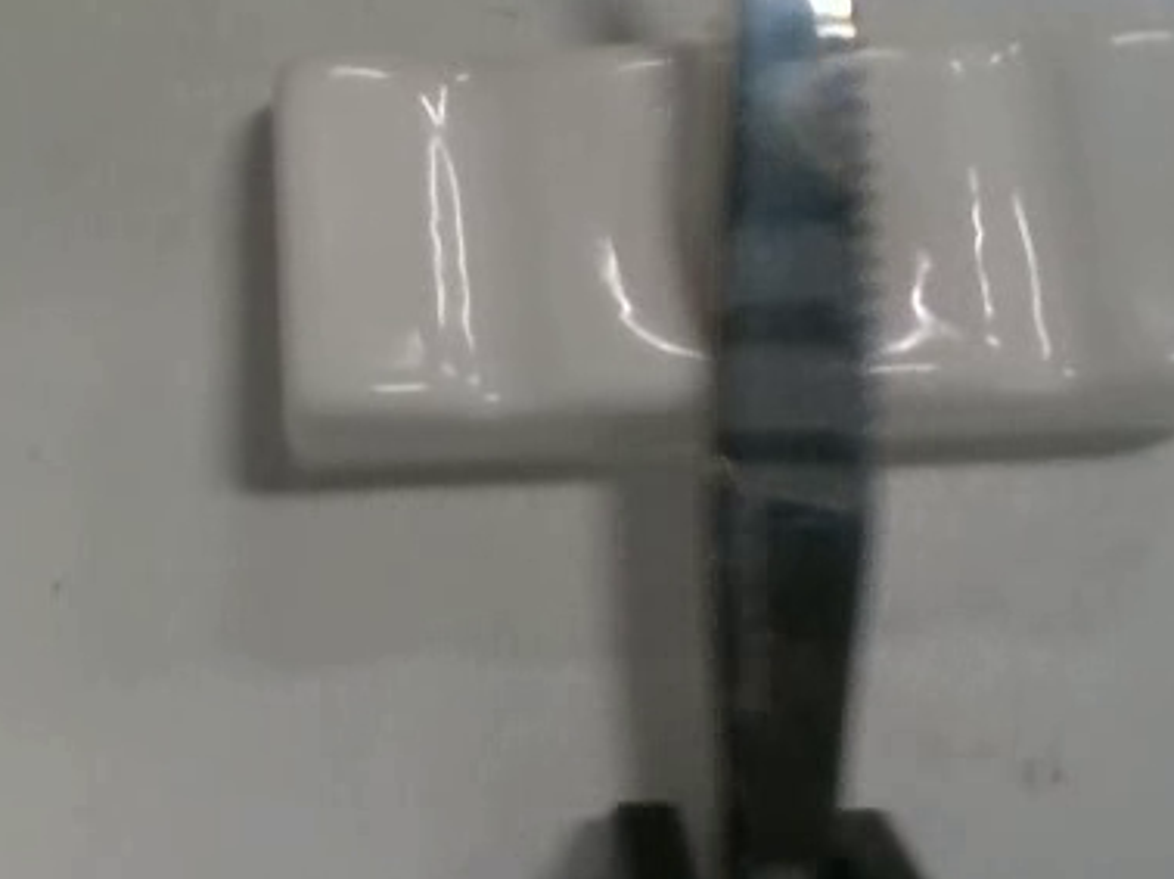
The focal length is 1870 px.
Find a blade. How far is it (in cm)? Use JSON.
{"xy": [787, 492], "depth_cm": 19.2}
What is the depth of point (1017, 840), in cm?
21.0
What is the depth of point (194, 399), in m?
0.210
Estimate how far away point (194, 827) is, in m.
0.205
